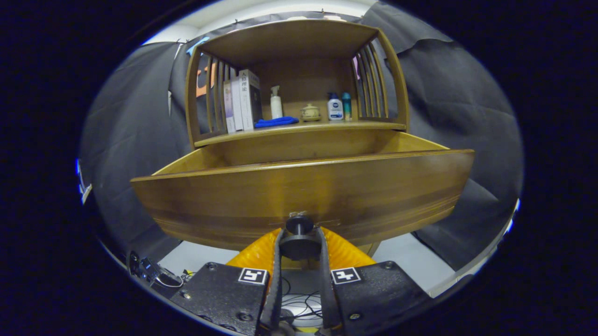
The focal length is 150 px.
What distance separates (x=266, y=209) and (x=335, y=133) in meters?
0.302

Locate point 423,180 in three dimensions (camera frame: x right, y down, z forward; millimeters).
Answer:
(153, 15, 144)

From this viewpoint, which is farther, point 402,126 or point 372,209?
point 402,126

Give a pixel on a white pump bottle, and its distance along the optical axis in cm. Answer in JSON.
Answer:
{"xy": [276, 103], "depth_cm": 53.4}

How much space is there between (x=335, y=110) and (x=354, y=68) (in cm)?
25.9

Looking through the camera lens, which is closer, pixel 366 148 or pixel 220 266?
pixel 220 266

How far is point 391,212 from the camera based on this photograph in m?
0.160

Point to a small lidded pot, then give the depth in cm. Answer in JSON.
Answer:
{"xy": [310, 112], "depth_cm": 53.6}

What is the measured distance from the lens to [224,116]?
0.452m

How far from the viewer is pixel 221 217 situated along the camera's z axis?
0.156m

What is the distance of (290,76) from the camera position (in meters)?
0.523

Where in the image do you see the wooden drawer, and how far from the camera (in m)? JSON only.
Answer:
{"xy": [303, 191], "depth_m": 0.141}

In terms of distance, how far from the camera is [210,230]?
0.548 feet

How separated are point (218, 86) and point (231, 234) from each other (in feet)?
1.769

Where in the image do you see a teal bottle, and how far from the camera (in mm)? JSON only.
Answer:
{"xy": [346, 105], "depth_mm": 558}

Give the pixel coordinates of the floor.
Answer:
(299,303)

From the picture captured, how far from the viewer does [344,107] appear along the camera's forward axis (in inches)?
22.25

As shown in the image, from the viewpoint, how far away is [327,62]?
490 millimetres

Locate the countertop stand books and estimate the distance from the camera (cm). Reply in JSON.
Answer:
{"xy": [240, 100], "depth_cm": 43.5}

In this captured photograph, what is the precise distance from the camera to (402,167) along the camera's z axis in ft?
0.442

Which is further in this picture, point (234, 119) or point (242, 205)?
point (234, 119)

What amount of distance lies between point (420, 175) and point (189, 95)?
505 millimetres

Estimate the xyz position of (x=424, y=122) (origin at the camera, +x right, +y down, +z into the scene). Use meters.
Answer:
(0.697, -0.317, 0.604)
